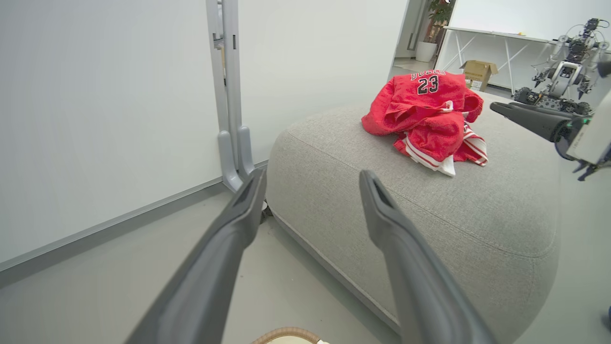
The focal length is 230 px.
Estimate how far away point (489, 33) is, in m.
2.839
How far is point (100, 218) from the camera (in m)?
0.557
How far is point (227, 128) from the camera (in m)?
0.718
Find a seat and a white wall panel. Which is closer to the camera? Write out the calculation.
Seat: pixel (429, 224), depth ≈ 33.8 cm
White wall panel: pixel (95, 119), depth ≈ 47.3 cm
Compare the depths: 33.8 < 47.3
Answer: seat
